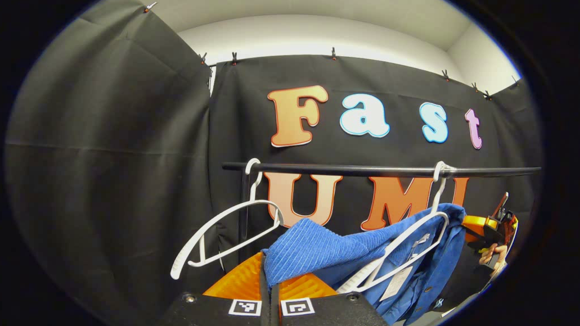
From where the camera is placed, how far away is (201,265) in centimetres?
20.0

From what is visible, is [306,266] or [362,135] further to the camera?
[362,135]

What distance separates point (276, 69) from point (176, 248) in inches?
44.44

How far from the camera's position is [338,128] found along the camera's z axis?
0.799m

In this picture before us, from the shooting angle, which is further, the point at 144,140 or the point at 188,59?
the point at 188,59

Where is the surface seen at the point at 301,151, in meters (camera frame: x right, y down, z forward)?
(0.051, -0.059, 0.806)

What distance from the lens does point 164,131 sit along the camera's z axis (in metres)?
0.552

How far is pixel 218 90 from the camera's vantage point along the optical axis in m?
0.902

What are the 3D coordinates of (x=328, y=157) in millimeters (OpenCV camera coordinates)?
(171, -30, 785)

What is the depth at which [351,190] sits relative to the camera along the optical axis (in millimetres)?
751

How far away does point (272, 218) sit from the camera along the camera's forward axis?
80.1 centimetres

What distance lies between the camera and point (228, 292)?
6.8cm

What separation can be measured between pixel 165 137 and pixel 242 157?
39.9 cm

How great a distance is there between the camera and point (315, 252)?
0.113 metres

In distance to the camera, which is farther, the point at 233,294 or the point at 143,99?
the point at 143,99

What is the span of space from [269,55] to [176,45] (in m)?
0.556

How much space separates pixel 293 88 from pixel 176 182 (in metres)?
0.751

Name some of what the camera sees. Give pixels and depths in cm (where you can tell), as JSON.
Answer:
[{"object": "blue garment", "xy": [317, 249], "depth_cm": 11.7}, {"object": "white hanger", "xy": [408, 240]}, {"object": "black rail", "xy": [362, 170], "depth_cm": 27.4}]
